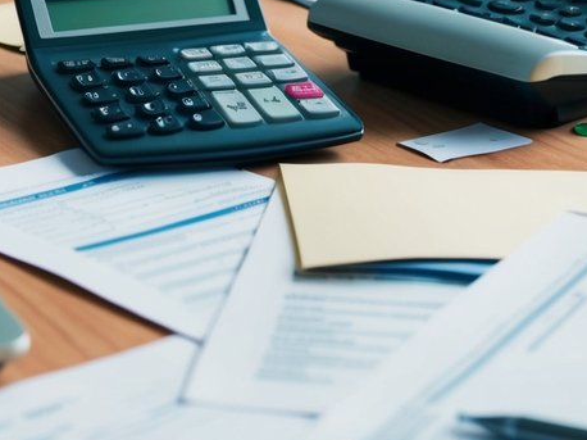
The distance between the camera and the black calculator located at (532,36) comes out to 1113 mm.
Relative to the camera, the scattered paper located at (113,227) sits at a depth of 1030 mm.
